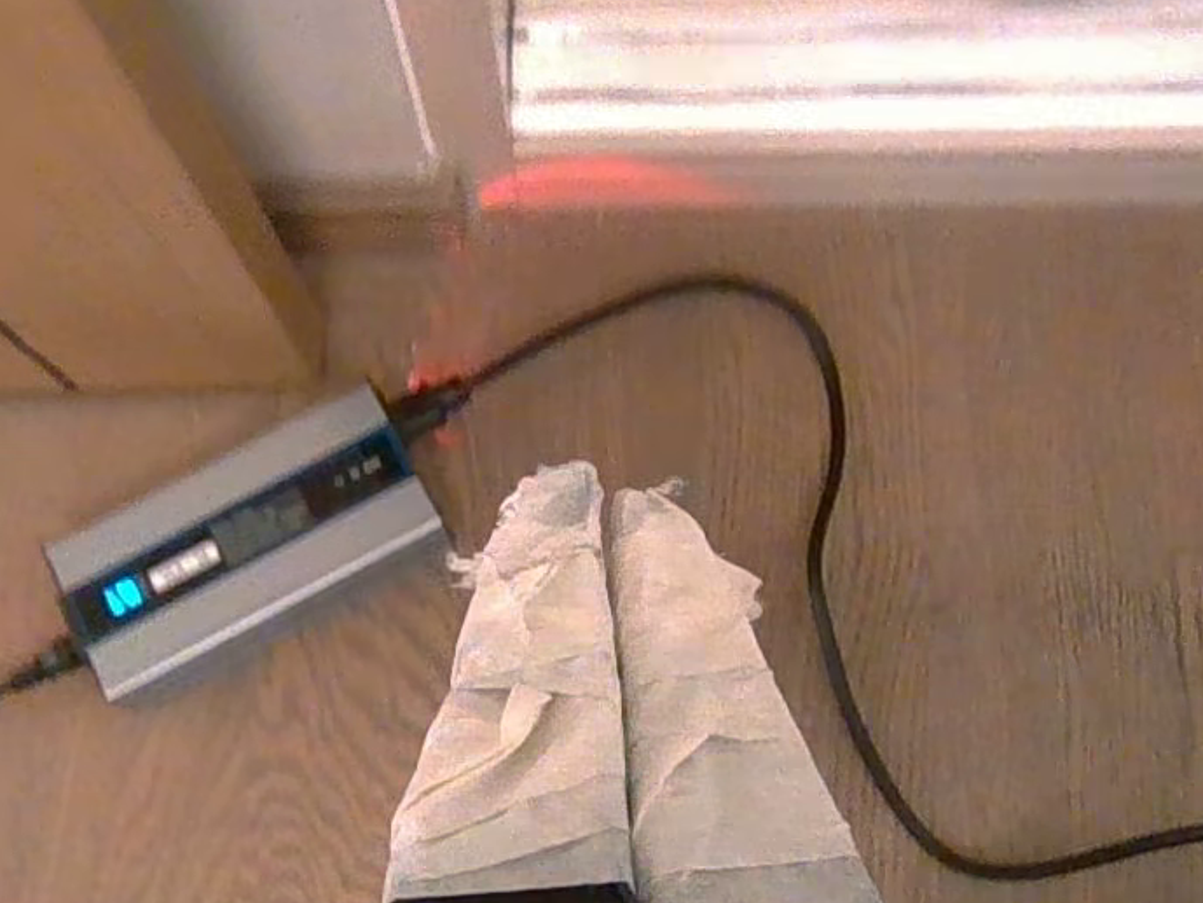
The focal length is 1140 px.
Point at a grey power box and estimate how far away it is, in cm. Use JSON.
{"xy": [198, 568], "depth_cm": 65.6}
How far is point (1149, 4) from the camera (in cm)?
65.9
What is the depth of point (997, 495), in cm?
67.5
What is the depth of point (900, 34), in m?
0.672
